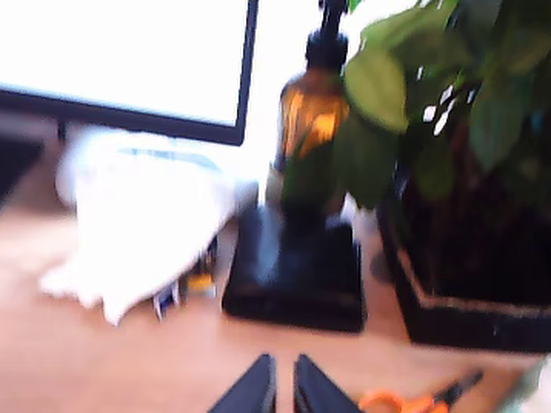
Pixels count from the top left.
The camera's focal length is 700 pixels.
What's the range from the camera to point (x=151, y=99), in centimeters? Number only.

42.0

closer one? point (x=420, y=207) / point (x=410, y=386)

point (x=410, y=386)

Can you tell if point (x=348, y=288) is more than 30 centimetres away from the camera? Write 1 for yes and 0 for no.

1

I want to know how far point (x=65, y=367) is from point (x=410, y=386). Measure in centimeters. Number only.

21.1

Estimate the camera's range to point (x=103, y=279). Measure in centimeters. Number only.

46.2

